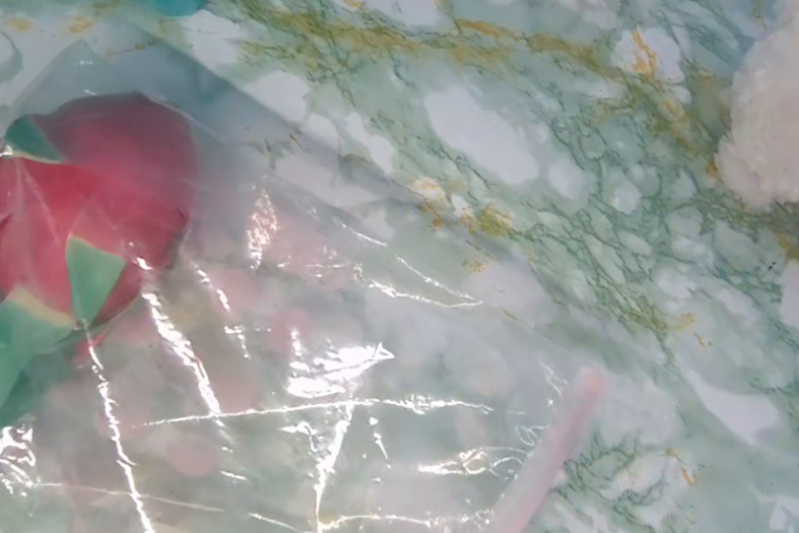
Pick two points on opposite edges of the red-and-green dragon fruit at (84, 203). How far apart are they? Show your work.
True size ≈ 15.4 cm
Edge pixels: (41, 392), (109, 96)
Size in the image = √((109 − 41)² + (392 − 96)²) = 304 px
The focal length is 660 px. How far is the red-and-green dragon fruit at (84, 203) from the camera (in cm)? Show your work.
Depth = focal length × true size ÷ size in the image = 660 × 15.4 ÷ 304 = 33.4 cm
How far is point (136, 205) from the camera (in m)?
0.33
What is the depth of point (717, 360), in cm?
43.5
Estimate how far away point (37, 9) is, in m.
0.40
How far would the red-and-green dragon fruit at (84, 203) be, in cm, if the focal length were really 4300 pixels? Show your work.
Depth = focal length × true size ÷ size in the image = 4300 × 15.4 ÷ 304 = 217.8 cm
